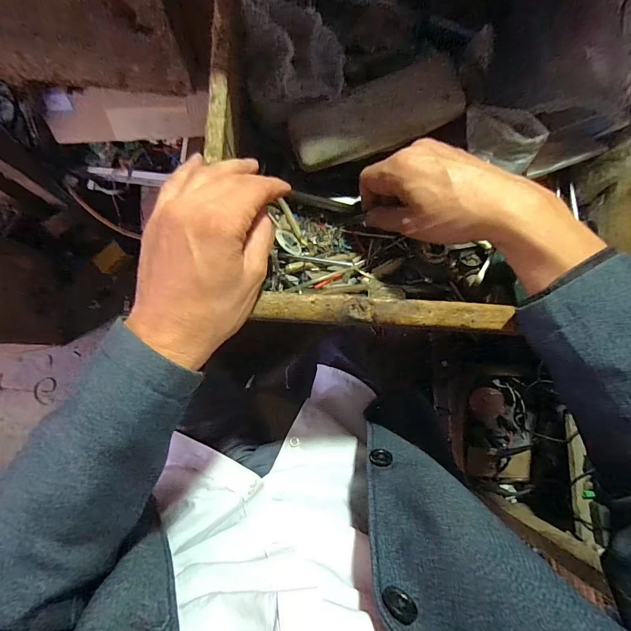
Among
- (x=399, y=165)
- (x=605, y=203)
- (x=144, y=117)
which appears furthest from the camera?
(x=144, y=117)

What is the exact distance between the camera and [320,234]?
1.243 feet

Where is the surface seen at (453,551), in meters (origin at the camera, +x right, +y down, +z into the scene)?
(0.089, 0.152, 0.231)

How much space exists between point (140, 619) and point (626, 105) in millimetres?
553

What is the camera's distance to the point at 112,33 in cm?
31.3

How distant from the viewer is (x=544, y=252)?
0.244 metres

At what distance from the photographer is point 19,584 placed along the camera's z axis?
20.5cm

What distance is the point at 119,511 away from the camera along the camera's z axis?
0.227 metres

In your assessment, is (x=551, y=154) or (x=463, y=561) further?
(x=551, y=154)

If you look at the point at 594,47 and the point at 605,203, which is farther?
the point at 605,203

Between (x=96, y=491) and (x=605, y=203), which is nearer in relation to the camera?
(x=96, y=491)

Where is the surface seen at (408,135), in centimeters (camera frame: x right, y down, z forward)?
(8.3, -16.0, 31.9)

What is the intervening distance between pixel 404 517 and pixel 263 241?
0.230 meters

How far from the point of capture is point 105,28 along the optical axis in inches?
12.13

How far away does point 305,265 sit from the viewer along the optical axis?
1.169 ft

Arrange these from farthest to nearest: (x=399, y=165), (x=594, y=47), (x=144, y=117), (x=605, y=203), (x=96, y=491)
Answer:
(x=144, y=117) → (x=605, y=203) → (x=594, y=47) → (x=399, y=165) → (x=96, y=491)

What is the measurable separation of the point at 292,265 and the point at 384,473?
212mm

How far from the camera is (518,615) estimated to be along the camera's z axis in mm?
186

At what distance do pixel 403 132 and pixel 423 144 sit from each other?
42mm

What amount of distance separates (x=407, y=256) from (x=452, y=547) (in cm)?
25.2

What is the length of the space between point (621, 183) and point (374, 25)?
0.901ft

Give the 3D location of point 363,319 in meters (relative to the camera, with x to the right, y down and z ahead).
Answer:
(0.036, 0.003, 0.269)

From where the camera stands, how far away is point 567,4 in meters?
0.313
